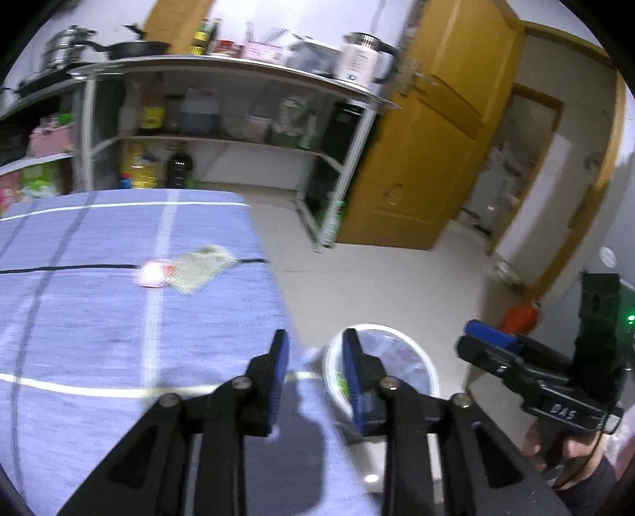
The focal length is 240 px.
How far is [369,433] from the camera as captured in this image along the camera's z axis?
65 millimetres

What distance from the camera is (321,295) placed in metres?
0.922

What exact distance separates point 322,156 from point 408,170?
42.6cm

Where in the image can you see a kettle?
(363,60)

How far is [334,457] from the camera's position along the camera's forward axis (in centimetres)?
15.5

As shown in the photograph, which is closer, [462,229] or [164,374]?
[164,374]

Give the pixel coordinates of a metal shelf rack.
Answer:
(238,64)

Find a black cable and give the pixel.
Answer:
(60,268)

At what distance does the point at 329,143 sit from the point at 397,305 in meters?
0.837

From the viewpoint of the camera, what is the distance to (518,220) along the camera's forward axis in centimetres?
173.9

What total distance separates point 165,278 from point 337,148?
103.9 cm

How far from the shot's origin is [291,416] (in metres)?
0.175

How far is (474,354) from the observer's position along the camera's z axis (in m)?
0.131

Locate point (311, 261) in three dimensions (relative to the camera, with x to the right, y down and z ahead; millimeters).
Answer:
(-13, -48, 1066)

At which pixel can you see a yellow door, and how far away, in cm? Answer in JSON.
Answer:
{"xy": [429, 159], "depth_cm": 104.5}

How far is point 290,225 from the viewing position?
1.253 metres

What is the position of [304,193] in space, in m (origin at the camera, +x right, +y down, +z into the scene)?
(-0.057, -0.449, 1.340)

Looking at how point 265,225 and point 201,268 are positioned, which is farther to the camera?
point 265,225

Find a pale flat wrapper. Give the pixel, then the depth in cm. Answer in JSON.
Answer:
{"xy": [203, 268], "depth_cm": 26.2}

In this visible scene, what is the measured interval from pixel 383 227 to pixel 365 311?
1.815 ft

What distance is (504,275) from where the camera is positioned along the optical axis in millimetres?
1708

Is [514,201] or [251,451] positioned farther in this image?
[514,201]

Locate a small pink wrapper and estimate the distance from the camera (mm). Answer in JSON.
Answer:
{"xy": [153, 274], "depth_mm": 233}
